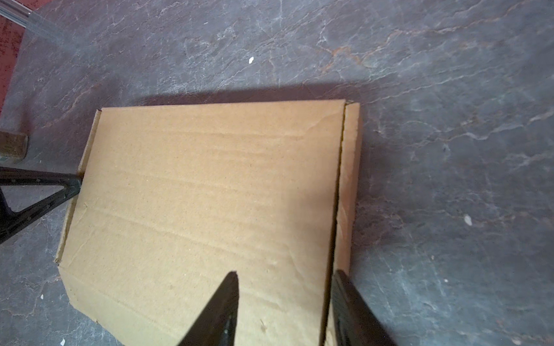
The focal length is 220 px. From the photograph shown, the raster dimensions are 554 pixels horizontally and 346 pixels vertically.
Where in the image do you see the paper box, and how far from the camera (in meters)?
(203, 207), 0.166 meters

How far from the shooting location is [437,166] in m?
0.155

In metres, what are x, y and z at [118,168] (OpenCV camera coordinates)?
(-0.152, -0.005, 0.215)

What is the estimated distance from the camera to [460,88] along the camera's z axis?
0.154 m

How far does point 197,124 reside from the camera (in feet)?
0.601

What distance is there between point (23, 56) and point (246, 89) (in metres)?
0.652

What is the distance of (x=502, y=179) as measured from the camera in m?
0.139

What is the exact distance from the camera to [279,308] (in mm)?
133

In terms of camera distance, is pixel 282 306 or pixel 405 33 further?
pixel 405 33

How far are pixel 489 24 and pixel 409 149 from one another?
4.08 inches

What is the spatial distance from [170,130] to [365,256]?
18.9 cm

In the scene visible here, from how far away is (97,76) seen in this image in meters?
0.364

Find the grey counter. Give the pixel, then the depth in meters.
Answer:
(480, 105), 0.148 meters

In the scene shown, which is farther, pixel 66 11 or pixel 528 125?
pixel 66 11

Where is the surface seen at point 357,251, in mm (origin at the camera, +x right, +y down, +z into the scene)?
(62, 55, 169)

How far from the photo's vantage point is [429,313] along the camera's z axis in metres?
0.147

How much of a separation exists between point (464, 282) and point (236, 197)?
158 millimetres

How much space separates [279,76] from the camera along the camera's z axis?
0.220 meters
